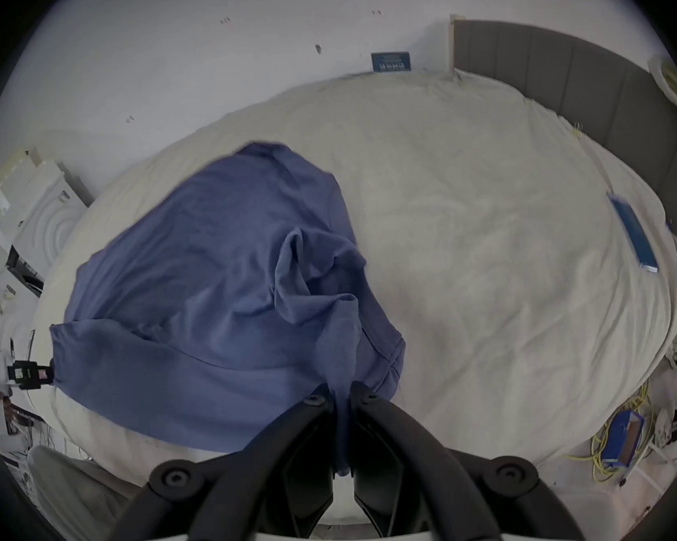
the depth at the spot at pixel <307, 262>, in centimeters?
Approximately 19.6 centimeters.
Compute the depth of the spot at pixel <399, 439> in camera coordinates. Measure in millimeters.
Approximately 55 millimeters.
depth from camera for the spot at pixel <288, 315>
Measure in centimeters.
Approximately 17.5 centimeters.
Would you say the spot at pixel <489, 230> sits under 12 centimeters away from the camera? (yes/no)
No.
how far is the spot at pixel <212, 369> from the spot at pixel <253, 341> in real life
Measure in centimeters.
Approximately 4.8 centimeters.
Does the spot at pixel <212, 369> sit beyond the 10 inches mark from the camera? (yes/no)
No.
